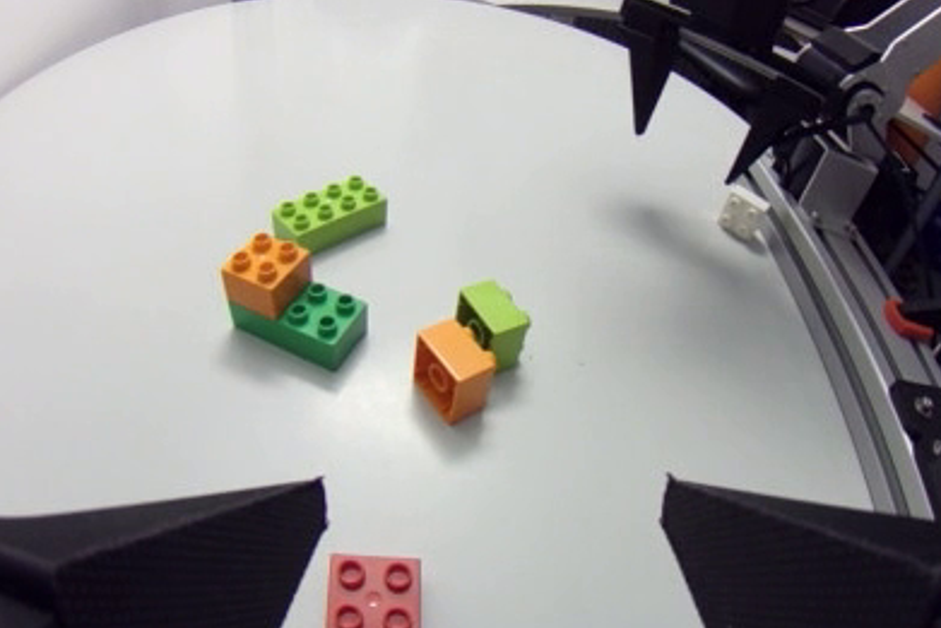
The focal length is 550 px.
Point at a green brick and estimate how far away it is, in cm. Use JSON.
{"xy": [318, 328], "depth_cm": 23.5}
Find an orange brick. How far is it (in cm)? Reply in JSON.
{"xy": [265, 273], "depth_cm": 22.5}
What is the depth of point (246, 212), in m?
0.316
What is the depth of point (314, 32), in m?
0.582
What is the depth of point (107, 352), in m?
0.230
